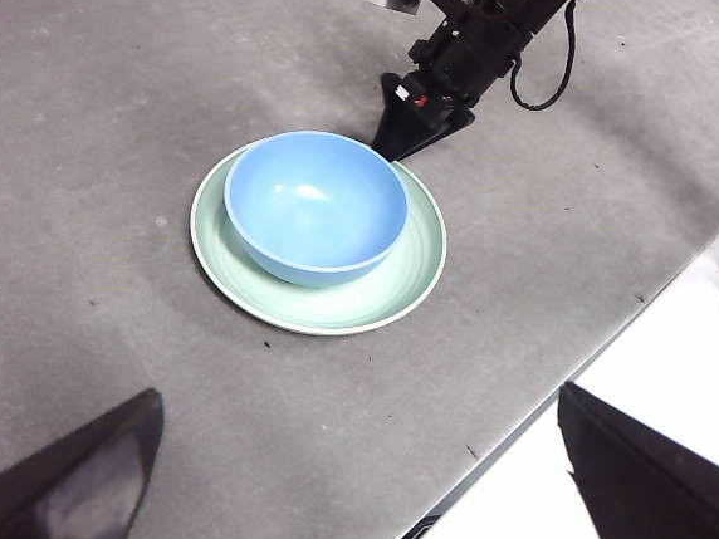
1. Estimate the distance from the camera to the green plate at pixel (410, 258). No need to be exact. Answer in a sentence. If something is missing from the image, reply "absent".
The green plate at pixel (410, 258) appears at a camera distance of 0.46 meters.
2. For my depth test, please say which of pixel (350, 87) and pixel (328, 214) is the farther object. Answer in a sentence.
Measured from the camera, the farther of pixel (350, 87) and pixel (328, 214) is pixel (350, 87).
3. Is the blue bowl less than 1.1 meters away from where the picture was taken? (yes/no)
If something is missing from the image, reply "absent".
Yes.
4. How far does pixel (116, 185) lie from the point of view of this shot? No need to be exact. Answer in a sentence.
The range from the camera to pixel (116, 185) is 0.46 meters.
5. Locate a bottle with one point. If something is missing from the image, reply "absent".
absent
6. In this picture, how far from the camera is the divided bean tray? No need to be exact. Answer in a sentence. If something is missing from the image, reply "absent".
absent
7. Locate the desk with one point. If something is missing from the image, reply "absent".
(102, 126)
